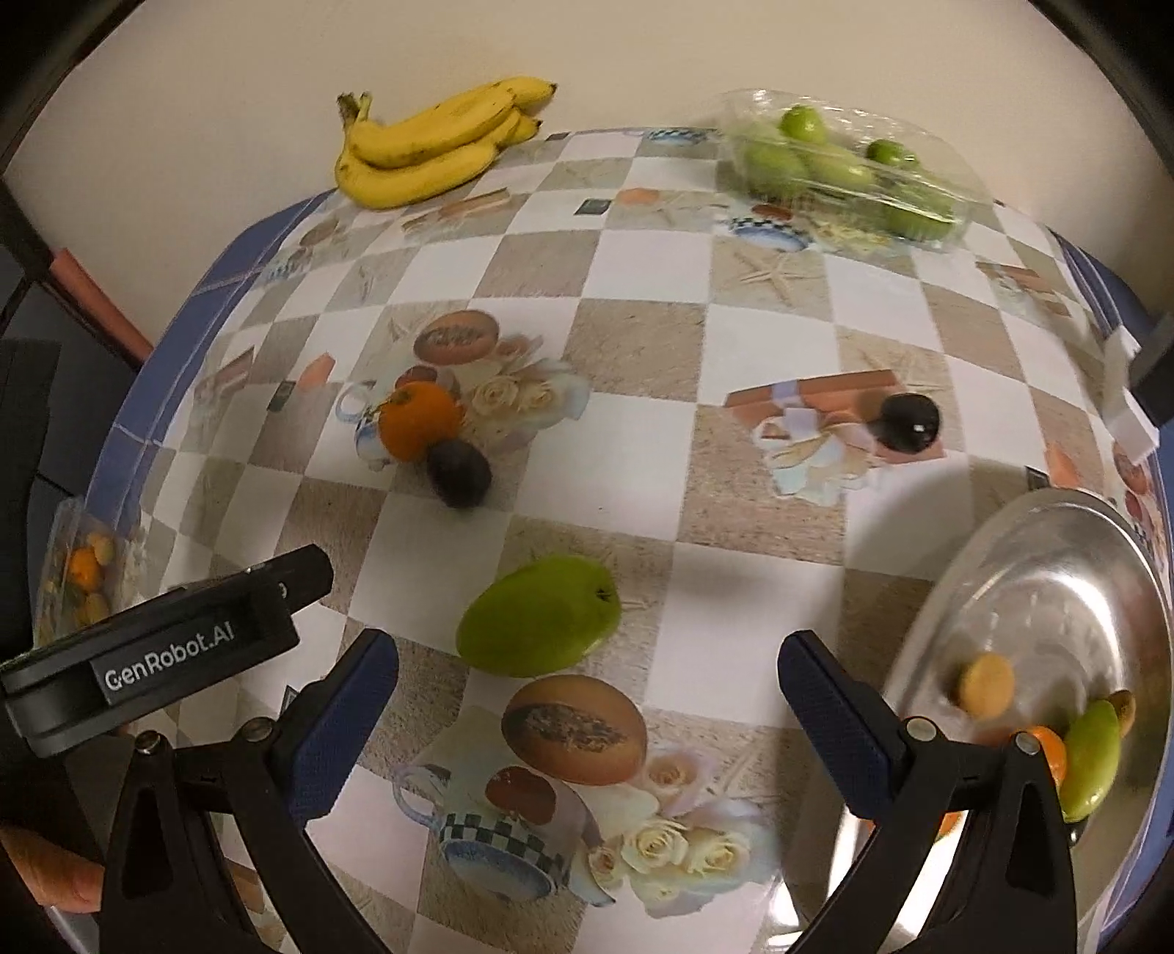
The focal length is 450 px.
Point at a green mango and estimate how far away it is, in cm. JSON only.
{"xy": [556, 607], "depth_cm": 13.3}
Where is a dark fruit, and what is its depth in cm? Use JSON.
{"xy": [458, 468], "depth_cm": 16.9}
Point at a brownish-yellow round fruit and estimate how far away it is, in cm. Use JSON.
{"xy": [577, 730], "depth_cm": 14.5}
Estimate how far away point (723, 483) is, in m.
0.17
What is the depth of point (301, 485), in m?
0.21
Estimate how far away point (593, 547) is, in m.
0.17
